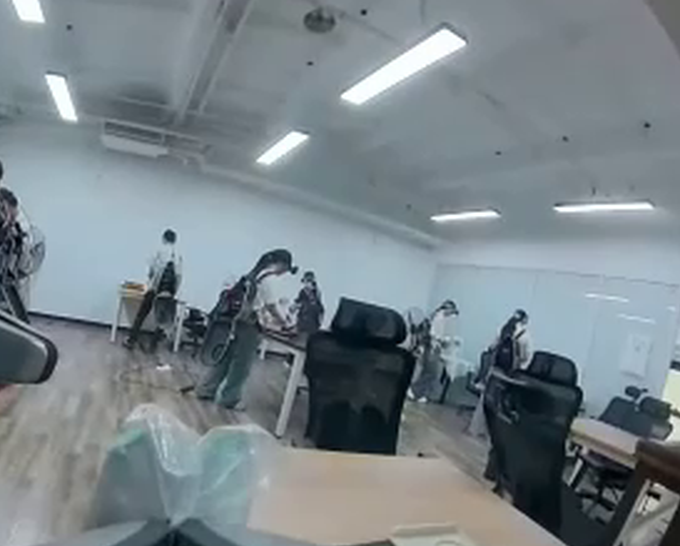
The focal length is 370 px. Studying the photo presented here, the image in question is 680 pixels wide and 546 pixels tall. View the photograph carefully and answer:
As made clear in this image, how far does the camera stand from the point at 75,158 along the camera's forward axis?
172.87 inches

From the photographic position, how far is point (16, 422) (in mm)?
1552

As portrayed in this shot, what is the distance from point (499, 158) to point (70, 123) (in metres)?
6.166

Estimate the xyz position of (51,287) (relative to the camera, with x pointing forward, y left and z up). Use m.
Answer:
(4.117, 3.861, -0.100)

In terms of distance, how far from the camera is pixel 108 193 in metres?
4.626

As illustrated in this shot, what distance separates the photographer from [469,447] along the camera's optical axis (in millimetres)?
4286

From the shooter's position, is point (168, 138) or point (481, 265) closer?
point (168, 138)

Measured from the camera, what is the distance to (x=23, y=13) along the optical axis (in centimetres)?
180.7

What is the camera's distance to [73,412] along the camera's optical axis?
78.40 inches

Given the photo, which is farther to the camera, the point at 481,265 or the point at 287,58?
the point at 481,265

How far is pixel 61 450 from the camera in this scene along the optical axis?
1.511 meters

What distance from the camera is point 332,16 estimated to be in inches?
91.35

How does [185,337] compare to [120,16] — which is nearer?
[120,16]

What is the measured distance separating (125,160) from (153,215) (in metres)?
0.922

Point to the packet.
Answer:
(180, 467)

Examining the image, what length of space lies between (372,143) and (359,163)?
762 millimetres

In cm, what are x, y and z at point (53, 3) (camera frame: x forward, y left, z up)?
(239.8, 220.8, 257.8)

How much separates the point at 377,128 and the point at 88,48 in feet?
12.160
